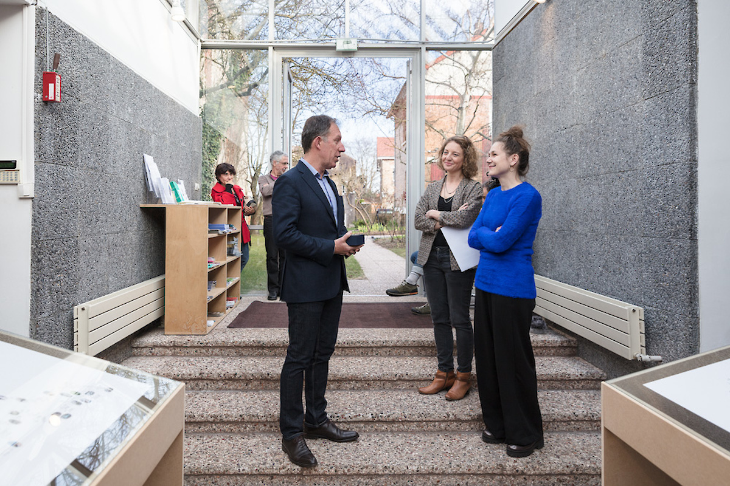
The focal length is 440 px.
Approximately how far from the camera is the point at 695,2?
2.14 meters

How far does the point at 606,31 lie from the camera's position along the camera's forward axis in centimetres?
284

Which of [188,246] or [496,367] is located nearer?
[496,367]

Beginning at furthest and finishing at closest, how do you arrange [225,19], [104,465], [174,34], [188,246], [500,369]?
[225,19]
[174,34]
[188,246]
[500,369]
[104,465]

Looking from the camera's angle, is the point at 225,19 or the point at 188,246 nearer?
the point at 188,246

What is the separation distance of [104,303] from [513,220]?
2.43 meters

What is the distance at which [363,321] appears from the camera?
384 cm

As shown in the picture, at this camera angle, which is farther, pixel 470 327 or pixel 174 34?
pixel 174 34

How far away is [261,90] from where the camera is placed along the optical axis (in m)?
5.24

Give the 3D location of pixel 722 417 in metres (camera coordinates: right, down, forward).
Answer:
(0.72, 0.35, 0.88)

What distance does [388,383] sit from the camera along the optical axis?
2816mm

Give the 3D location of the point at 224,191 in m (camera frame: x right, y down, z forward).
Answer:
(-1.47, -0.54, 4.59)

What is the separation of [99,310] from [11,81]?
4.28ft

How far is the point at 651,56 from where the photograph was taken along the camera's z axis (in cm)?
243

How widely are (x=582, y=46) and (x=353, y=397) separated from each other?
9.51 feet

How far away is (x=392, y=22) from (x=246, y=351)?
4.16m

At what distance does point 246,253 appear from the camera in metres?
5.00

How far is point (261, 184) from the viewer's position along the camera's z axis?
4.73 metres

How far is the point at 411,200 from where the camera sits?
523 centimetres

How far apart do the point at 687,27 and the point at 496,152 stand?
1.16 m

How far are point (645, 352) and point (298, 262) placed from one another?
2043 mm

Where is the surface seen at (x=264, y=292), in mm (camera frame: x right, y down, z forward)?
(-1196, 589, 5191)

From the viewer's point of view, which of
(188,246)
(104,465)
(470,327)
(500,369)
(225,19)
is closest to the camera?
(104,465)
